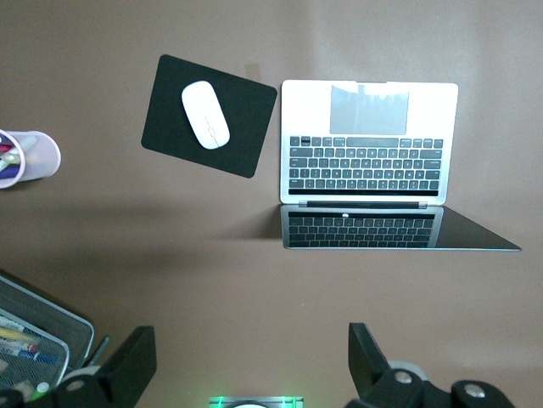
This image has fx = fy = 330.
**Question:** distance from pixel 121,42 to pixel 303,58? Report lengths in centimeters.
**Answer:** Somewhere around 30.4 centimetres.

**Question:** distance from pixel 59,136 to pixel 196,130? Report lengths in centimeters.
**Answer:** Somewhere around 24.6 centimetres.

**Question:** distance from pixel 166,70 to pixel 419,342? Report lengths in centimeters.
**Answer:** Somewhere around 69.5 centimetres.

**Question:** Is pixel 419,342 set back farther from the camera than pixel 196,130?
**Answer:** yes

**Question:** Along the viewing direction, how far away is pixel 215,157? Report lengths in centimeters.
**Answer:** The depth is 58.1 centimetres.

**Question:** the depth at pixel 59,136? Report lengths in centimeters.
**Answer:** Its depth is about 57.1 centimetres.

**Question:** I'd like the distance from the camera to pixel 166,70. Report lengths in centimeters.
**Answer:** Depth: 55.2 centimetres.

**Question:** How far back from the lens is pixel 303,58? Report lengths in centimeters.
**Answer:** I'd say 55.3 centimetres.

